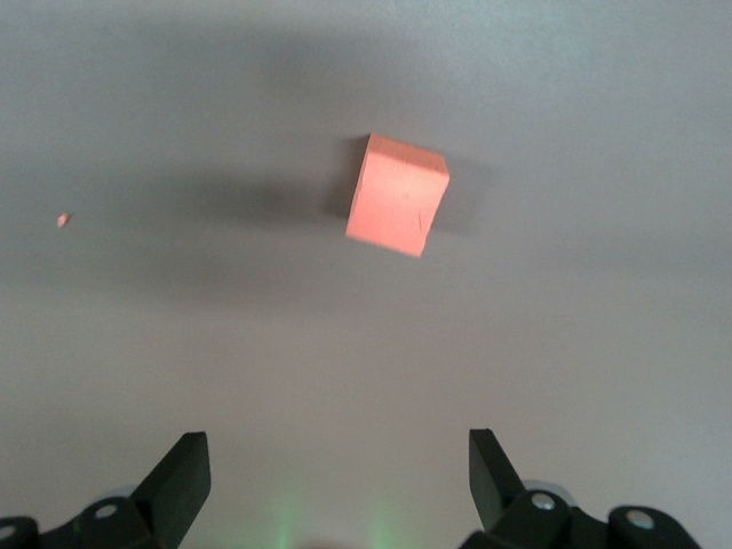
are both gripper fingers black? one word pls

Yes

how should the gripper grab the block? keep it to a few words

rotate to match its tilt, grip opposite sides

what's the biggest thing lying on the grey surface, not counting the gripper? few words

an orange-pink block

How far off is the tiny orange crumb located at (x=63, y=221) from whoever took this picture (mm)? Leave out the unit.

397

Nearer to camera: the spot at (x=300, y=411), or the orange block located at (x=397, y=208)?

orange block located at (x=397, y=208)

